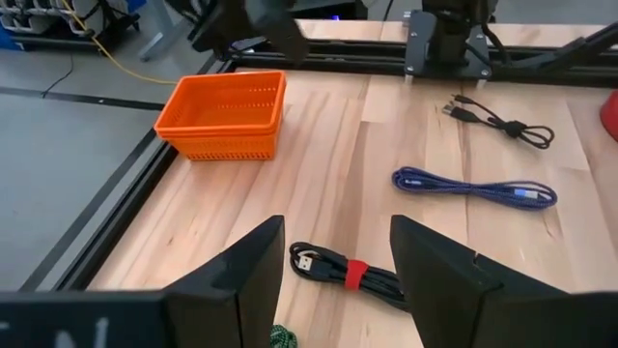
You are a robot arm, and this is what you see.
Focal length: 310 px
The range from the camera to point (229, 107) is 475 mm.
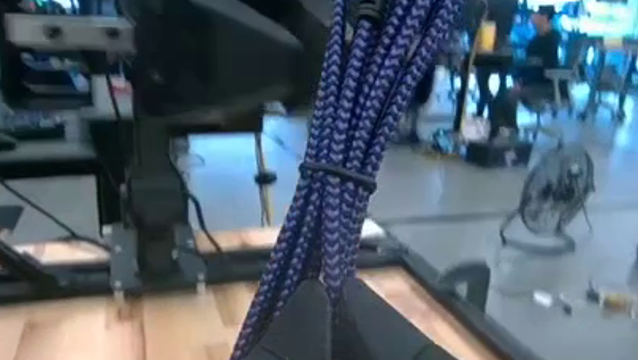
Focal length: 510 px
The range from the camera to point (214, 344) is 571 mm.
